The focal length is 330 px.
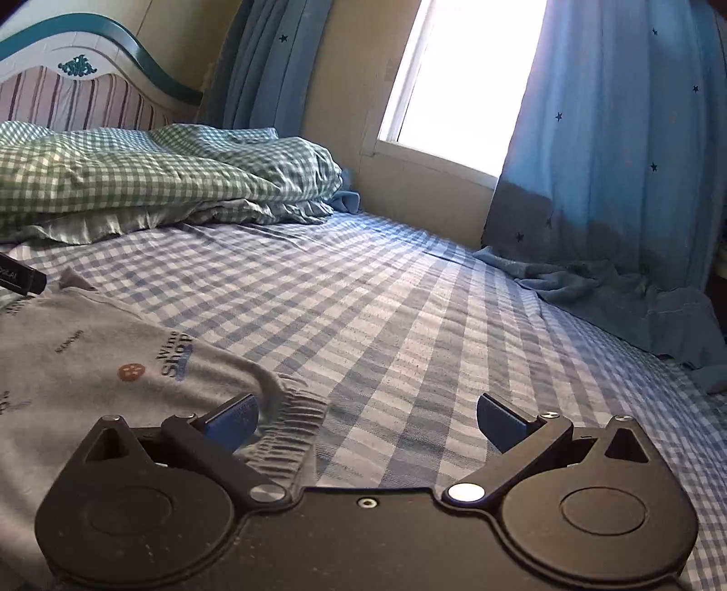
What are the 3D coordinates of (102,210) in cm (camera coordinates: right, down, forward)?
(-40.9, -15.9, 38.6)

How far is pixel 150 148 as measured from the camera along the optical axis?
66.9 centimetres

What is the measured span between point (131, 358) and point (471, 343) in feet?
1.18

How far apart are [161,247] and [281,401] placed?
14.84 inches

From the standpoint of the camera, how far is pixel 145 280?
32.2 cm

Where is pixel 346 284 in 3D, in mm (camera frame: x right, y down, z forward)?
(-30, -40, 474)

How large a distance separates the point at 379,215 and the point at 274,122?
564mm

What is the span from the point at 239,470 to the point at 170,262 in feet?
1.32

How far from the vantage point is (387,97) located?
43.36 inches

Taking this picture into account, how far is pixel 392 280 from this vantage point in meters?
0.55

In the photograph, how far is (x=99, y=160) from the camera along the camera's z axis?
409mm

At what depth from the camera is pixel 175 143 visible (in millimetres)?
735

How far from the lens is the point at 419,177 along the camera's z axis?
1168mm

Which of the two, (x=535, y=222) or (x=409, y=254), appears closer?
(x=409, y=254)

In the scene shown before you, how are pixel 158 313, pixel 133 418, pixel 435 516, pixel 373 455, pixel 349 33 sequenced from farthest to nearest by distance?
pixel 349 33
pixel 158 313
pixel 373 455
pixel 133 418
pixel 435 516

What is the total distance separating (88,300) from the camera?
7.47 inches

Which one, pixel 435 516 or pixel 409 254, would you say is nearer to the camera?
pixel 435 516
